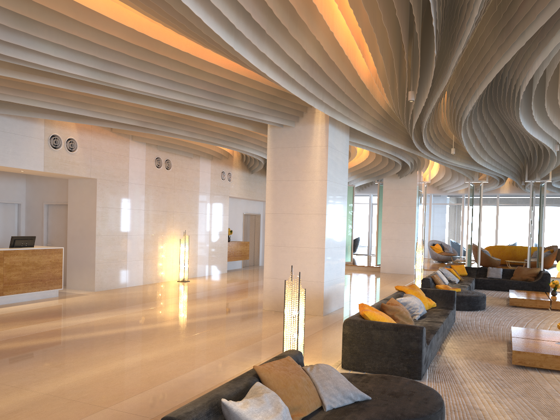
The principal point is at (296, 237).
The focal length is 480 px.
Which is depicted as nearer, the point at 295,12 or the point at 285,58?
the point at 295,12

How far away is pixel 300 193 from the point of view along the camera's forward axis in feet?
29.8

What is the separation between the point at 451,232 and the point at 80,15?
21.9 m

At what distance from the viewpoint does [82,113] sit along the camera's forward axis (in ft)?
28.2

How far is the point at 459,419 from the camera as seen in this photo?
419 centimetres

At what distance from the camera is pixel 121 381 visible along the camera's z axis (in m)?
4.96

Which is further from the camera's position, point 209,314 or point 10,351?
point 209,314

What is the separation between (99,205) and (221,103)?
194 inches

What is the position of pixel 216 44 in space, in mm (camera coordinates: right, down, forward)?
(-923, -2218, 5562)

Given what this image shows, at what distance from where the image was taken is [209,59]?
22.4 feet

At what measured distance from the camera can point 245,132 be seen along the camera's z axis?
37.4ft

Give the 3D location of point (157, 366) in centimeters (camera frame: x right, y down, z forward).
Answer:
(-158, 146, 551)

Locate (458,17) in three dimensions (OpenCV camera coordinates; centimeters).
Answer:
(160, -218, 481)

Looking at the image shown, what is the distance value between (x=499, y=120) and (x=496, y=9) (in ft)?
19.7

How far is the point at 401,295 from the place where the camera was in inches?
308

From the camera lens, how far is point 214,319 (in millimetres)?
8368

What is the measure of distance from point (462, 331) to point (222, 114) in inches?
221

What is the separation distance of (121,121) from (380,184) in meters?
11.5

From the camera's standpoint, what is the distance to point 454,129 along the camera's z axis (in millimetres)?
10226

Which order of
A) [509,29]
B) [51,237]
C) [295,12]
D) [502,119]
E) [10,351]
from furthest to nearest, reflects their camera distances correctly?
[51,237] → [502,119] → [10,351] → [295,12] → [509,29]

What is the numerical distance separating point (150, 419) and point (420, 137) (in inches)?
356

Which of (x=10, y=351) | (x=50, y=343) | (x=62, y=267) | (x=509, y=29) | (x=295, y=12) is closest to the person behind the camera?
(x=509, y=29)

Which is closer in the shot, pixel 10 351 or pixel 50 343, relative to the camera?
pixel 10 351
